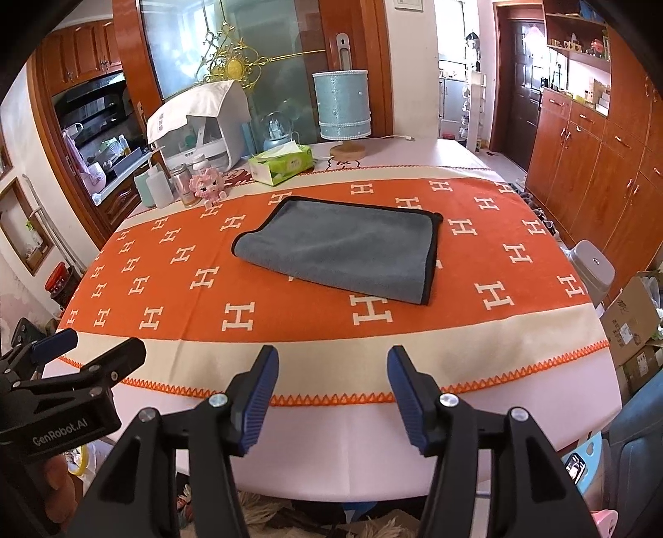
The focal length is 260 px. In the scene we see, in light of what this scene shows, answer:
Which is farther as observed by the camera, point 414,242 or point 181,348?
point 414,242

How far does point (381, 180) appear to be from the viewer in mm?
522

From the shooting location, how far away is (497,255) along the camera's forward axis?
0.339 meters

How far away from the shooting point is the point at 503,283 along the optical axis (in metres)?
0.304

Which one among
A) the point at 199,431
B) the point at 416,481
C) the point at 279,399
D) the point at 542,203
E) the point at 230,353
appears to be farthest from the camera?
the point at 542,203

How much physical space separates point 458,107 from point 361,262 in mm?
3366

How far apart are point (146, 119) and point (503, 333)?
1209 millimetres

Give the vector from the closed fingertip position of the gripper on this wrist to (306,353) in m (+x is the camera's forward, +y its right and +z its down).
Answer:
(0.151, -0.030, 0.041)

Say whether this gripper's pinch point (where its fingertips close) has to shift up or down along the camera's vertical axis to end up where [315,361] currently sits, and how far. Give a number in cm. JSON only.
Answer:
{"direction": "down", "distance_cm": 4.9}

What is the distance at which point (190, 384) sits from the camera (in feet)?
0.867

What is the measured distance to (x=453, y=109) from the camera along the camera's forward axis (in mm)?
2372

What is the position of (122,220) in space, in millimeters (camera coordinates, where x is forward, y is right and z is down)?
(1228, -1403, -433)

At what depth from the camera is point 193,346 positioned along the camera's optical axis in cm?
30.1

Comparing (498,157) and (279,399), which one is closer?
(279,399)

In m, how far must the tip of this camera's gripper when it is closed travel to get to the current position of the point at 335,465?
0.152

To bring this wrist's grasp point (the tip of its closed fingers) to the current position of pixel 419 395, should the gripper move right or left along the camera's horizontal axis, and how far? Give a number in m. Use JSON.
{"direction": "right", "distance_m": 0.032}

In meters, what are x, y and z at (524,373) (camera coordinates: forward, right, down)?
(0.218, 0.223, 0.103)

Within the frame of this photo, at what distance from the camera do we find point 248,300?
0.341 metres

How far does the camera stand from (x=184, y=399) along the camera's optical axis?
251 millimetres

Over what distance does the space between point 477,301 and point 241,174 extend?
0.677 metres

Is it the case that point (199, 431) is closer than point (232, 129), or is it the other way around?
point (199, 431)

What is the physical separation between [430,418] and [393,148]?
75.1 centimetres

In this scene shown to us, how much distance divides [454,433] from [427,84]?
895 mm

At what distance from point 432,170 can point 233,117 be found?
0.606 meters

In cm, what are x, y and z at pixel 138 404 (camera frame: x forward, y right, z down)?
(24.5, -26.7, 16.5)

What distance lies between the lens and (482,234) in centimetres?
37.3

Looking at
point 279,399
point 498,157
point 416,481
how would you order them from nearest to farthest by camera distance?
point 416,481 → point 279,399 → point 498,157
